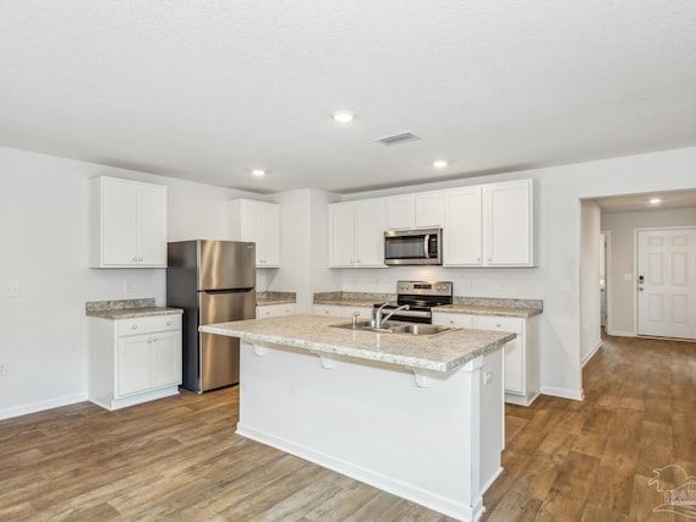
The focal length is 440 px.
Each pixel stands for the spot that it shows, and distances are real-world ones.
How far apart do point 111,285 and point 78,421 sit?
1383 mm

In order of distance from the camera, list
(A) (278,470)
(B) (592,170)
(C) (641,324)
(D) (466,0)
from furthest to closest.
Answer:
(C) (641,324)
(B) (592,170)
(A) (278,470)
(D) (466,0)

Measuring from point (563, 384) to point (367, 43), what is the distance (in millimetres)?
3993

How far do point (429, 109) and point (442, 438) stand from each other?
81.1 inches

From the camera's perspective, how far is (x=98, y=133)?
345 cm

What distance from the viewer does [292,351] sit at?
3.14 m

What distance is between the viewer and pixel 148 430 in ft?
11.8

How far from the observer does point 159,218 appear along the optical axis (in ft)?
15.4

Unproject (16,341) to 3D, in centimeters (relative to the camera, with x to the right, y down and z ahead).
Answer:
(-300, 73, 396)

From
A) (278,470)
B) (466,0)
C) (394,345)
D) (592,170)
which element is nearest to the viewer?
(466,0)

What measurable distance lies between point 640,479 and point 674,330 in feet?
20.2

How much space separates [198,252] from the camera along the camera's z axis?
4625 mm

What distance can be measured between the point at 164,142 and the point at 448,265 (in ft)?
10.4

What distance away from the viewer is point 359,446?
2.78m

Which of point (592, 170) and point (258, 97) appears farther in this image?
point (592, 170)

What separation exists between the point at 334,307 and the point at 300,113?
3069 mm

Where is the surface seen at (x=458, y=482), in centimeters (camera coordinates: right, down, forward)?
(60, 121, 237)

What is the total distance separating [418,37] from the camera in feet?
6.52

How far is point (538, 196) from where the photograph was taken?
4.61 m

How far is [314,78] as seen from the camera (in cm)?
243

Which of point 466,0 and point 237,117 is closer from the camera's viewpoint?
point 466,0

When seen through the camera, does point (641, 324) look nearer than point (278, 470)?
No

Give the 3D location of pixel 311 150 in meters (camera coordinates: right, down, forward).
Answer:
(-0.33, -0.99, 3.93)
